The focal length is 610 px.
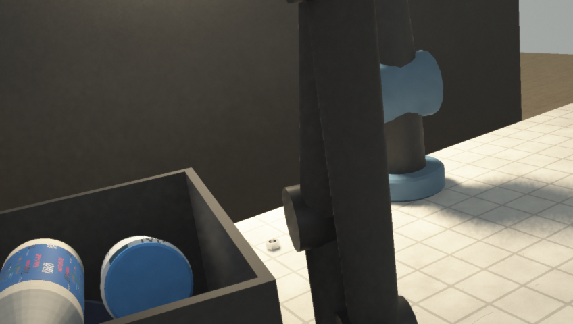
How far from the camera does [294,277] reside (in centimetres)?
70.1

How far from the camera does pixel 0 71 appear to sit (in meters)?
0.995

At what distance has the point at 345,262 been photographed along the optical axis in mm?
434

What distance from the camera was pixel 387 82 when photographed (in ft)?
2.716

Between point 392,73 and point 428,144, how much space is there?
2.417 ft

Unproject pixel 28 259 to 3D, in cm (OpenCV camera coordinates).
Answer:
(-19.3, 7.3, 45.5)

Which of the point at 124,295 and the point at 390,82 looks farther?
the point at 390,82

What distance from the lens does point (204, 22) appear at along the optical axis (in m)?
1.164

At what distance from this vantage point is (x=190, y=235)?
59.1cm

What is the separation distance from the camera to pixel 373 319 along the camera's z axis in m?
0.451

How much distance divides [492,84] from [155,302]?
1.405 meters

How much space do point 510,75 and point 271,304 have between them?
58.09 inches

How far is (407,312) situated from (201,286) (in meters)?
0.224

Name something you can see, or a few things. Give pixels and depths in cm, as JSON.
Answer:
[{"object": "jar", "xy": [144, 276], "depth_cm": 40.4}, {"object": "nut", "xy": [272, 244], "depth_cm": 77.7}]

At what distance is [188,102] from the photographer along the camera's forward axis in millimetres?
1176

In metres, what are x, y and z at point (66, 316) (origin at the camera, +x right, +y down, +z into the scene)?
(-0.145, 0.102, 0.399)

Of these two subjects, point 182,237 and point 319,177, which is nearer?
point 319,177

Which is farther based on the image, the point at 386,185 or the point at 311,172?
the point at 311,172
